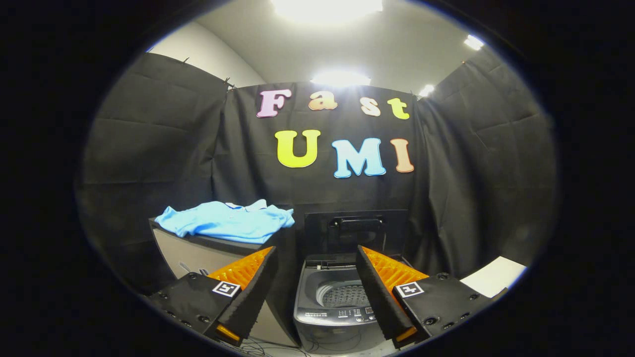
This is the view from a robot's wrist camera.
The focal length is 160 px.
Q: how far apart pixel x=332, y=132 and pixel x=208, y=98
[millimetres] Format: JSON
A: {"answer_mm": 1026}
Q: Please report the distance between the lens and pixel x=332, y=132. [millimetres] Format: JSON
A: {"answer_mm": 1110}
Q: In the actual world, pixel x=204, y=236 is how far from pixel x=388, y=295 in millimetres? Format: JSON
A: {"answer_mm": 326}
Q: the depth at pixel x=208, y=98 in millimetres? Format: JSON
A: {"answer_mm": 825}
Q: How far is pixel x=432, y=188 away from pixel x=330, y=253 in millimetres? Format: JSON
A: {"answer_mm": 870}
Q: Quick one: depth of pixel x=432, y=188 in millimetres? Format: JSON
A: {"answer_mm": 931}
Q: Pixel x=388, y=295 nearer to the lens than pixel x=204, y=236? Format: JSON
A: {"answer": true}
Q: What's farther from the viewpoint: pixel x=369, y=155 or pixel x=330, y=253? Format: JSON
A: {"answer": "pixel x=369, y=155"}
